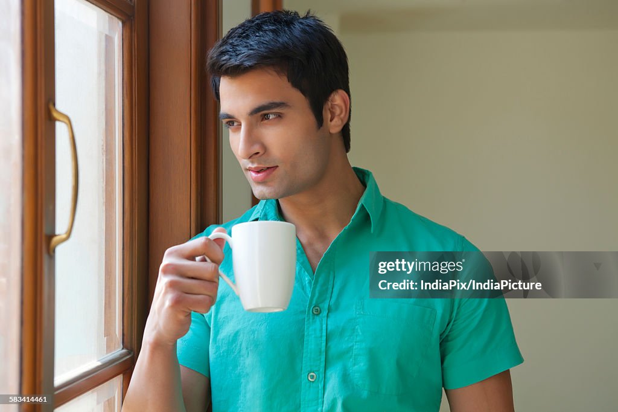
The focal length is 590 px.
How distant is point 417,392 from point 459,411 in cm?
11

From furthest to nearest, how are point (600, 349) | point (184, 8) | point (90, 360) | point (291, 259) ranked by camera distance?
point (600, 349) > point (184, 8) > point (90, 360) > point (291, 259)

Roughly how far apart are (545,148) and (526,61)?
62cm

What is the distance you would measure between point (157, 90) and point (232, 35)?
0.19 metres

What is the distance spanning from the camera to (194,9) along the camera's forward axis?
48.1 inches

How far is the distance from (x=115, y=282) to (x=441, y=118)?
3.36 metres

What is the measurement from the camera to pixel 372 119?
4.15m

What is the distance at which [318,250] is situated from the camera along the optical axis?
1215mm

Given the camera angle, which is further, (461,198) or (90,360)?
(461,198)

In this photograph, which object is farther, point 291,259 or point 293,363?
point 293,363

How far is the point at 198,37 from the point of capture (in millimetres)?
1239

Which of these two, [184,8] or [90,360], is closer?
[90,360]

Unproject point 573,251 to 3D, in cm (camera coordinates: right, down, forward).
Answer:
(183, 32, 410)

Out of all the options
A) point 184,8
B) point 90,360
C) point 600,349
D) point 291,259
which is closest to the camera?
point 291,259

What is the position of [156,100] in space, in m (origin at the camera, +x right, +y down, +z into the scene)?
(-0.32, -0.22, 1.23)

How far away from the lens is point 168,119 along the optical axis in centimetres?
122

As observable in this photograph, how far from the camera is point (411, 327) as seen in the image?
1.09 meters

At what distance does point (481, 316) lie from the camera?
1124mm

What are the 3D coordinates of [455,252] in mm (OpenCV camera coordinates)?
(291, 93, 1176)

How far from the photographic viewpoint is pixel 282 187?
111 cm

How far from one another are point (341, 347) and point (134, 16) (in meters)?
0.75

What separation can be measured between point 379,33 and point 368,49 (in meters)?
0.14

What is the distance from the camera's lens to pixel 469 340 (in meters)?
1.11
